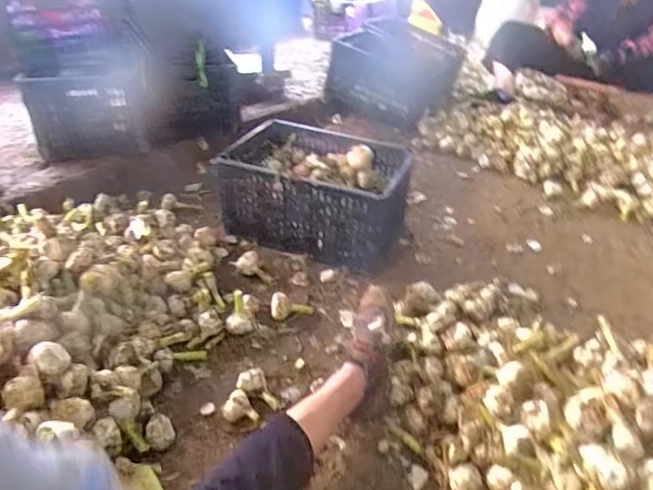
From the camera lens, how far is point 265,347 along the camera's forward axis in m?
1.009

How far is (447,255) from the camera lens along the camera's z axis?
1350 mm

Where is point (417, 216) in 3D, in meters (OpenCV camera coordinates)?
(0.273, -0.085, 1.435)

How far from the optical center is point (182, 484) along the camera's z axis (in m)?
0.759

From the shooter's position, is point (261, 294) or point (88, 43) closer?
point (261, 294)

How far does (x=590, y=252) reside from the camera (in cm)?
137.1

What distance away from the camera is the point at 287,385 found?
3.042 feet

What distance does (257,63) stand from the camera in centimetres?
207.7

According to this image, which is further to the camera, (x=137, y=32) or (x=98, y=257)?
(x=137, y=32)

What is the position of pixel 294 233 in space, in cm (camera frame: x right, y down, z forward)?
(-8.5, -3.0, 126.7)

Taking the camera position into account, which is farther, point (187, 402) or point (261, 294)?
point (261, 294)

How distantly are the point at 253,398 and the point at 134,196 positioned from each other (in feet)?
2.476

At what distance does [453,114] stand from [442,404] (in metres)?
1.534

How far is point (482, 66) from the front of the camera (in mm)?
2543

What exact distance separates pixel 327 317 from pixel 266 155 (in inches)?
21.77

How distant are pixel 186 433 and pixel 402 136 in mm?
1495

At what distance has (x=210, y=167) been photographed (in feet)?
5.333

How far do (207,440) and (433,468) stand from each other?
0.381 metres

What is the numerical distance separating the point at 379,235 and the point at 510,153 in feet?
2.968

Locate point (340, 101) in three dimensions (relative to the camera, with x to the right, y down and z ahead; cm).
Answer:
(6.1, -62.9, 210.9)

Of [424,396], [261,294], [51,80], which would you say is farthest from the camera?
[51,80]

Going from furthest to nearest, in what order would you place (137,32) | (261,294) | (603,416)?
(137,32)
(261,294)
(603,416)

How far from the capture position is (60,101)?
54.95 inches
